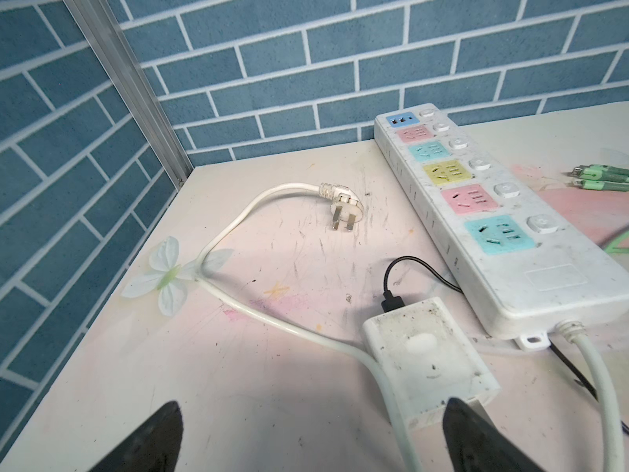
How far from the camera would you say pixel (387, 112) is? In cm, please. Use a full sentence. Looking through the camera, pixel (387, 112) is about 41.5 cm away.
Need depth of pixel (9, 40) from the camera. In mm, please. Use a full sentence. The z-distance from the camera to pixel (9, 40) is 268 mm.
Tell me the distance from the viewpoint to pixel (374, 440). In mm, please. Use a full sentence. From the lens, pixel (374, 440) is about 147 mm away.
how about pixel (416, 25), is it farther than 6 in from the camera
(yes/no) yes
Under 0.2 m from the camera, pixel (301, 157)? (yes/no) no
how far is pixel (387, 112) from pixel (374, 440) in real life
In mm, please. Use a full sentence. The distance from pixel (374, 440) to pixel (387, 112) is 396 mm.
